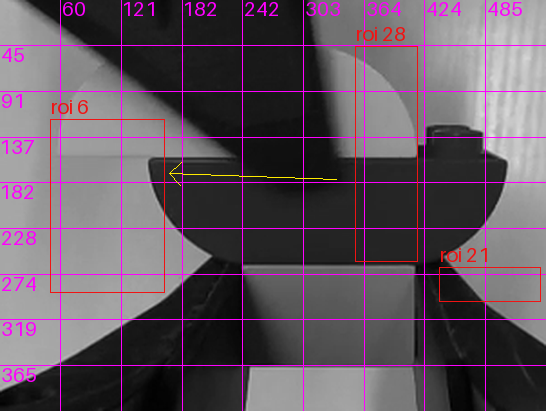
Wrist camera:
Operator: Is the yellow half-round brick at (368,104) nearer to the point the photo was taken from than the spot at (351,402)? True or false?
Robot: true
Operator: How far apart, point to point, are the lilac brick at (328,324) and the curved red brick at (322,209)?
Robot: about 22 mm
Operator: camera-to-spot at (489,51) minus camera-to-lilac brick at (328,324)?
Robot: about 128 mm
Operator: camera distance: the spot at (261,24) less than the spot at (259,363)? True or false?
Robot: true
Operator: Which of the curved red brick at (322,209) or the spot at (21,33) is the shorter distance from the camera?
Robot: the curved red brick at (322,209)
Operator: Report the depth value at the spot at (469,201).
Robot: about 120 mm
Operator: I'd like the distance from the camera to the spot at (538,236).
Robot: about 253 mm
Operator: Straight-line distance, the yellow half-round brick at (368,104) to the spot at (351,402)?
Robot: about 186 mm
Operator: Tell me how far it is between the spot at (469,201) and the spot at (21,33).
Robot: about 272 mm
